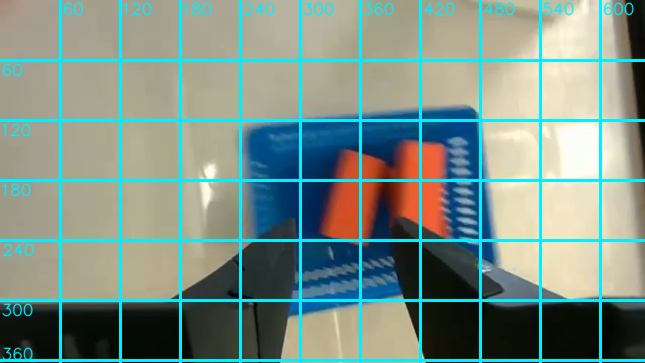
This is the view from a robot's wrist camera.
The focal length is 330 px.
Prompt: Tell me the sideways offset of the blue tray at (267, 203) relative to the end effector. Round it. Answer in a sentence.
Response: Seen from the wrist camera, the blue tray at (267, 203) is offset from the fingertips by 2 inches to the left.

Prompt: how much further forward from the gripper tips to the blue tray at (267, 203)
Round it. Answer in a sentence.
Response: Moving straight along its axis, the tool tip reaches the level of the blue tray at (267, 203) after 4 inches.

